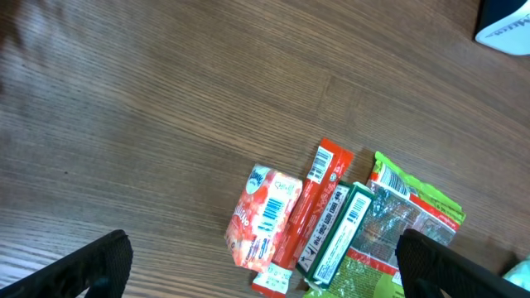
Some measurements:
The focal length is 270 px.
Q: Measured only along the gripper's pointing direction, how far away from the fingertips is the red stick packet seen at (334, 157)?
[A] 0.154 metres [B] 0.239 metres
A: [A]
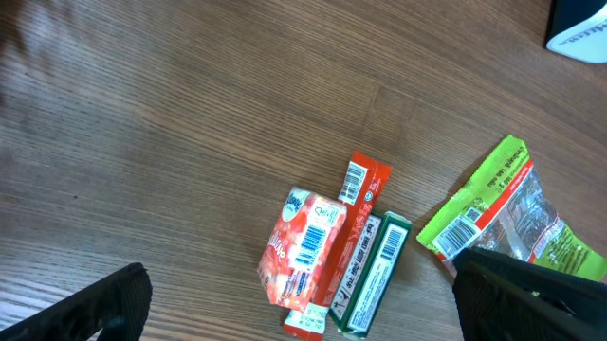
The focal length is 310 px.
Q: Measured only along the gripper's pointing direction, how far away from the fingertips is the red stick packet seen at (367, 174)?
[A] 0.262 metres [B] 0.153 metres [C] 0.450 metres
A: [B]
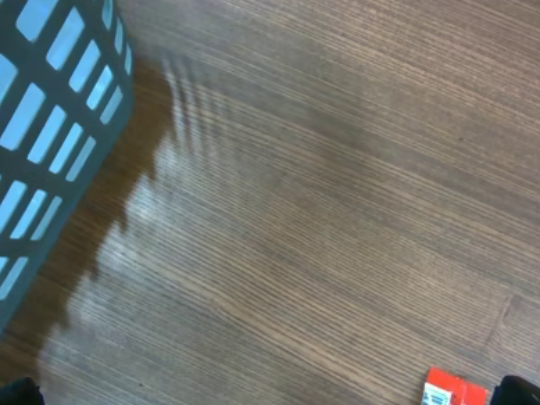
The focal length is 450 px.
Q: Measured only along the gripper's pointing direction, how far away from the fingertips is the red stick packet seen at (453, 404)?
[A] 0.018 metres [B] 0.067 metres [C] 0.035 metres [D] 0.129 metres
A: [D]
